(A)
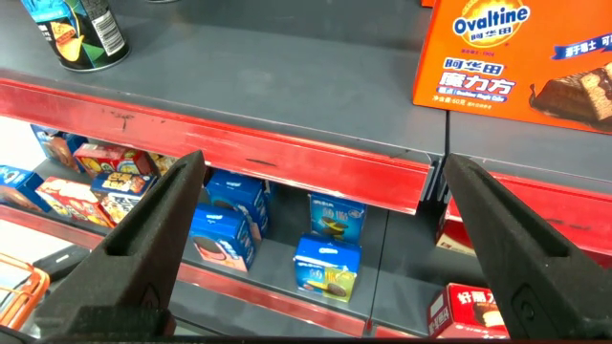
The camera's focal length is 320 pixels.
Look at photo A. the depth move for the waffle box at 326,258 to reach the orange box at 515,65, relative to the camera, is closer
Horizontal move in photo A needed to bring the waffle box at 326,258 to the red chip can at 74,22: left.
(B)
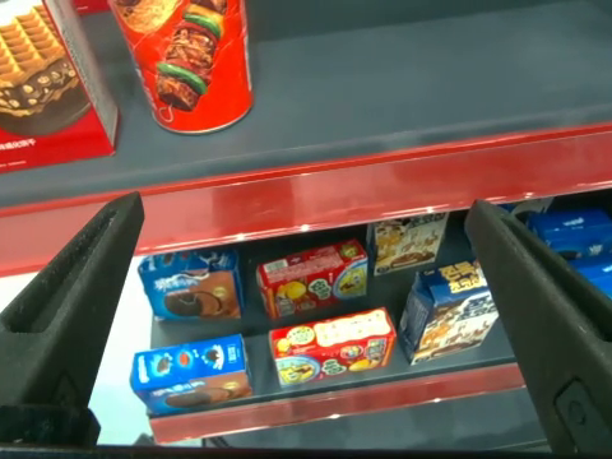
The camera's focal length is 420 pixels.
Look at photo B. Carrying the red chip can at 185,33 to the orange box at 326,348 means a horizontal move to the right in the frame.
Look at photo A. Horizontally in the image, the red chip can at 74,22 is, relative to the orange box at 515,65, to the left.
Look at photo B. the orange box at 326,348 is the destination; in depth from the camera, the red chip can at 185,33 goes farther
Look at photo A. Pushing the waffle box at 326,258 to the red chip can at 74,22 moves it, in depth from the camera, closer
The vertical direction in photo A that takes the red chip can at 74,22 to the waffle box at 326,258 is down.
